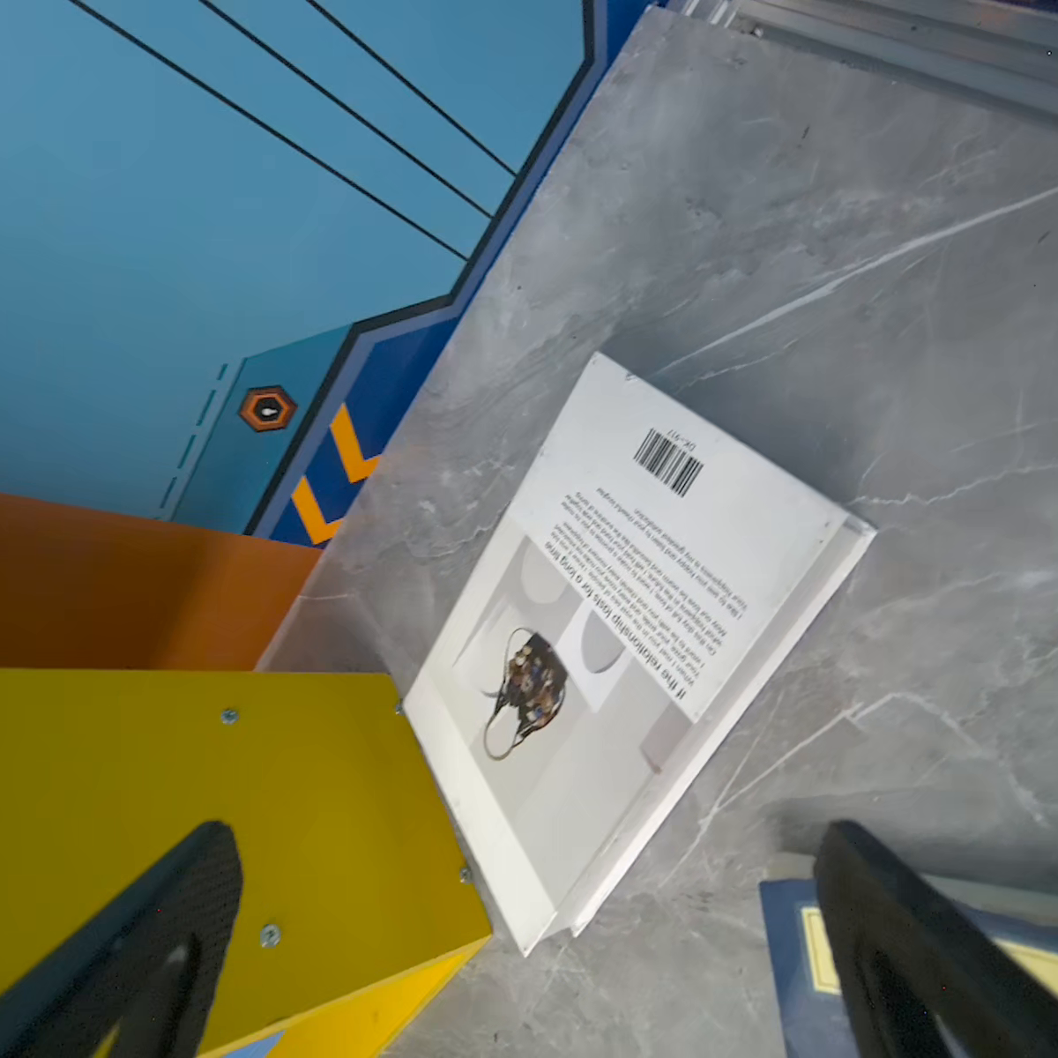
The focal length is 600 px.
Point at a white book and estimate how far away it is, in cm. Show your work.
Location: (664, 560)
Edge pixels: (472, 852), (737, 441)
Size in pixels = sqrt((737 - 472)**2 + (852 - 441)**2) = 489 px
Actual size ~ 26.0 cm
Distance = focal length * actual size / size in pixels = 600 * 26.0 / 489 = 31.9 cm
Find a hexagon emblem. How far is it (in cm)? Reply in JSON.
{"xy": [264, 409], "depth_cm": 51.1}
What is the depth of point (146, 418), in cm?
47.2
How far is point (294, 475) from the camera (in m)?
0.568
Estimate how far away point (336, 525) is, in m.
0.627
